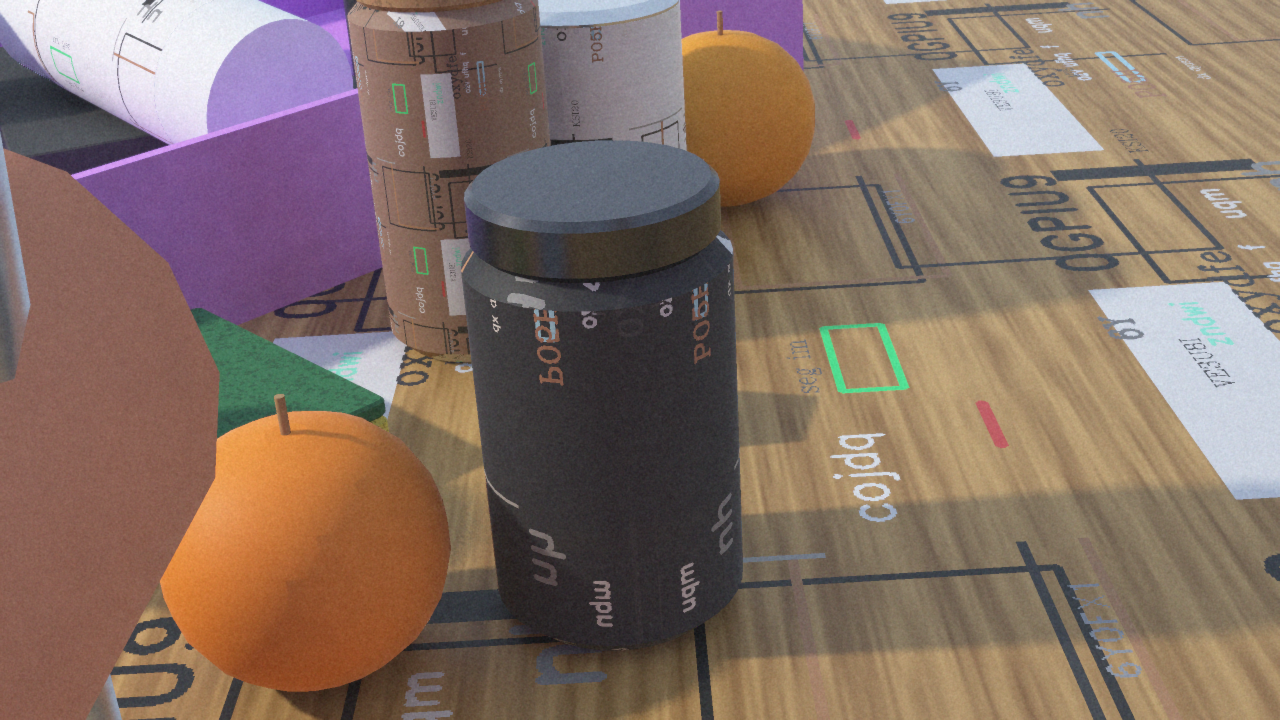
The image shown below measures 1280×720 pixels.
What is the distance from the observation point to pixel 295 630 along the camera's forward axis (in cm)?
35.7

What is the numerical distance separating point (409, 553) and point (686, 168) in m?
0.11

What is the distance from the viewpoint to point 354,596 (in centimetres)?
35.9

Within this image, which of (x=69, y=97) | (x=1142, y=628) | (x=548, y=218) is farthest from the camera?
(x=69, y=97)

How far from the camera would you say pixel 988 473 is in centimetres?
46.8

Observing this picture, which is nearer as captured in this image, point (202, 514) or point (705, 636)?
point (202, 514)

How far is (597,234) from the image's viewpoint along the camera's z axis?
344mm

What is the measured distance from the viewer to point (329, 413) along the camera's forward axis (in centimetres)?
38.9

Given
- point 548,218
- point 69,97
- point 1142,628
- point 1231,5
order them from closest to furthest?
point 548,218 < point 1142,628 < point 69,97 < point 1231,5

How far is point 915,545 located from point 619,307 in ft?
0.44

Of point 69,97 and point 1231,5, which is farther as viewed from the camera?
point 1231,5

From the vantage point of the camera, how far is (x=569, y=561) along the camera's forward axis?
38.2 centimetres

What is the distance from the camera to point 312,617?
35.7 centimetres

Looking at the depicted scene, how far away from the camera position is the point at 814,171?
721 mm

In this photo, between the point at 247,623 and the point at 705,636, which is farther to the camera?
the point at 705,636

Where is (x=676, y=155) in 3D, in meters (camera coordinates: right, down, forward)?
(0.009, -0.051, 0.383)

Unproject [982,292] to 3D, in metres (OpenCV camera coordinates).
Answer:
(0.131, -0.026, 0.587)

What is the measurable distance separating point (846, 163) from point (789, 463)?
0.28m

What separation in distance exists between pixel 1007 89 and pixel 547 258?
20.96 inches

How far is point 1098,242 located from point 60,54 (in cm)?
47.2

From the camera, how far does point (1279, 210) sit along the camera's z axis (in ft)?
2.12

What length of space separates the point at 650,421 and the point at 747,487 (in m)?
0.11

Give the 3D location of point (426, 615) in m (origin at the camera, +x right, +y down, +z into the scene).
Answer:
(-0.053, 0.063, 0.381)
